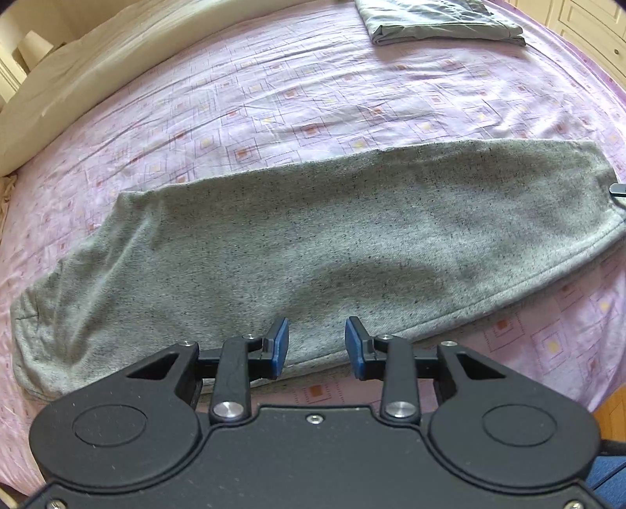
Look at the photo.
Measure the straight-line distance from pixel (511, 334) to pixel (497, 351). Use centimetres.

Roughly 1.9 cm.

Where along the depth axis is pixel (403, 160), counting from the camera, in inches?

9.8 in from the camera.

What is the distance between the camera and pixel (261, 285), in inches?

Estimated at 9.3 in.

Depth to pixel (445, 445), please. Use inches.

I'd say 1.8 in.

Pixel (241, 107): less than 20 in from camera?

yes

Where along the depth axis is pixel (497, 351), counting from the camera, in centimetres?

The camera is 19.0 cm from pixel (497, 351).

